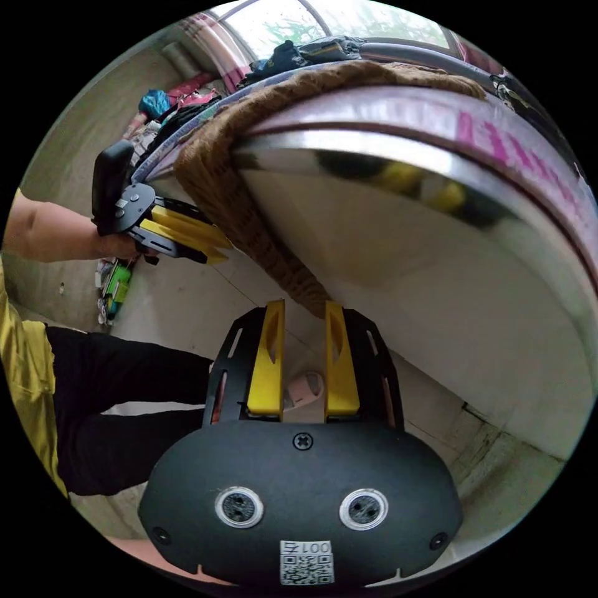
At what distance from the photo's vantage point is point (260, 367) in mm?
74

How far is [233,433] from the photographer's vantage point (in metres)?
0.04

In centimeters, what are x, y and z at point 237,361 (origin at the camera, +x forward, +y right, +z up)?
(7.6, -2.9, -2.6)

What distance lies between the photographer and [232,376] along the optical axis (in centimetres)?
7.0

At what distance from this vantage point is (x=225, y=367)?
73mm

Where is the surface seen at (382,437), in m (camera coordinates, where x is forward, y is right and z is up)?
(0.042, 0.026, -0.042)

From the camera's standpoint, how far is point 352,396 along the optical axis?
63mm

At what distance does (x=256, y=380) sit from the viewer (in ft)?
0.23

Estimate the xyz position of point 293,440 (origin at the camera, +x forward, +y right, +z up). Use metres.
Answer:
(0.044, -0.002, -0.041)

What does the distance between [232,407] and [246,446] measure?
0.02 meters

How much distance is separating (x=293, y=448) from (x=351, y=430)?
0.062 ft

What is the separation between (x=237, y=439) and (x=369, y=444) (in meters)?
0.04

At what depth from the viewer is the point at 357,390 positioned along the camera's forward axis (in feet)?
0.21

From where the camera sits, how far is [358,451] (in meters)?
0.04

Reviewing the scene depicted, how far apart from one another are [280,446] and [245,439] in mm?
11

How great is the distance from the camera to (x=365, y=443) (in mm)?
41
